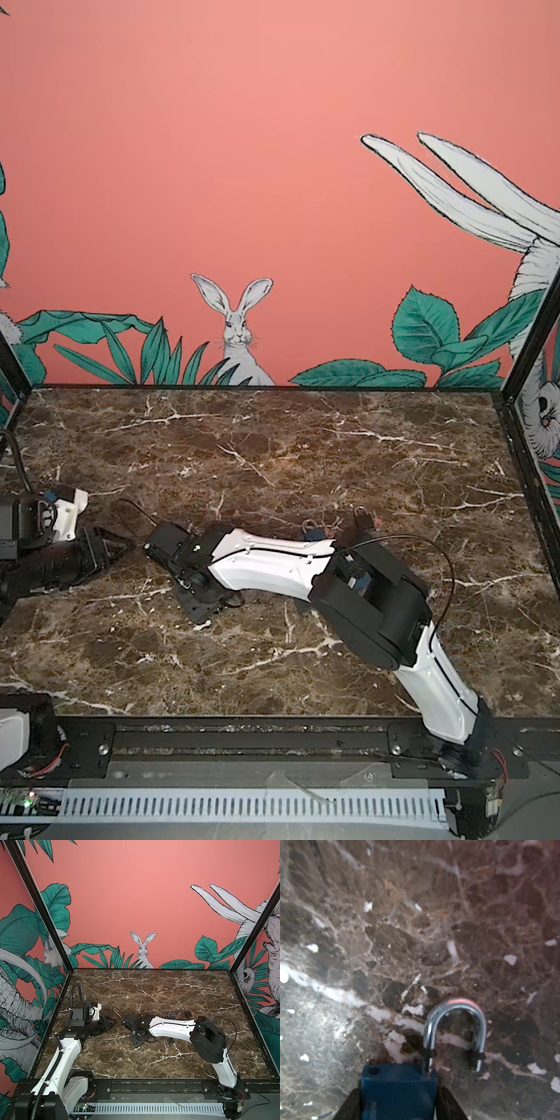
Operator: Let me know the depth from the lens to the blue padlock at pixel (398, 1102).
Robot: 0.082 metres
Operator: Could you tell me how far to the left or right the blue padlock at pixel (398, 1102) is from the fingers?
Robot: Right by 0.001 metres
